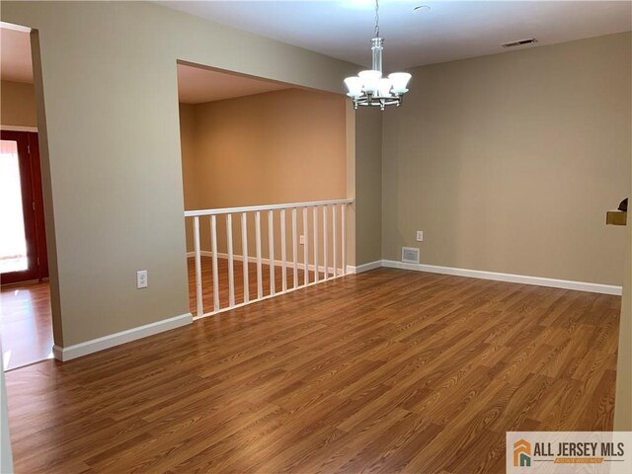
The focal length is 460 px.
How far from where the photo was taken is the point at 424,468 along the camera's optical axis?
1.80 meters

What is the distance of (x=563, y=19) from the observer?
3.63 metres

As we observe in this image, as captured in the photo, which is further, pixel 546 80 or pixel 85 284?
pixel 546 80

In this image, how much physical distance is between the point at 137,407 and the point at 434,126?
4.15 meters

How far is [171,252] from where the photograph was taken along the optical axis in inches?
136

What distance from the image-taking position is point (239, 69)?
378 centimetres

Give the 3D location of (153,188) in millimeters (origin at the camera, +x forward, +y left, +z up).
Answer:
(3297, 1154, 347)

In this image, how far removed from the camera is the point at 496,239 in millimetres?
4875

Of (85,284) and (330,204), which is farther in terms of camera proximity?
(330,204)

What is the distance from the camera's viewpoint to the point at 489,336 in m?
3.22

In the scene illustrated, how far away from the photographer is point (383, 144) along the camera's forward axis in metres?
5.56

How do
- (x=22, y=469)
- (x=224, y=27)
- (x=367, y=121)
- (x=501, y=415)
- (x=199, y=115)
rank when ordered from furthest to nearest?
(x=199, y=115)
(x=367, y=121)
(x=224, y=27)
(x=501, y=415)
(x=22, y=469)

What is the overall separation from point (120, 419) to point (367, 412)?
1169 millimetres

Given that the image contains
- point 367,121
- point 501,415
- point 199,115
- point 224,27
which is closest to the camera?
point 501,415

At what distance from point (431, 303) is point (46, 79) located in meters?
3.27

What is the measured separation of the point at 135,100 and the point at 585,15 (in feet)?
11.1

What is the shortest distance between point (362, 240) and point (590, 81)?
8.84ft

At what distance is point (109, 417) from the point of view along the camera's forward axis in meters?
2.21

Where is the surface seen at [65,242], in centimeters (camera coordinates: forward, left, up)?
(285, 154, -3)

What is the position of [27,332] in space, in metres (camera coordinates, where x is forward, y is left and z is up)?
(3.53, 2.20, -0.72)

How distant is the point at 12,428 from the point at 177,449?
0.83 metres

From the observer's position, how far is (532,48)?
4426mm
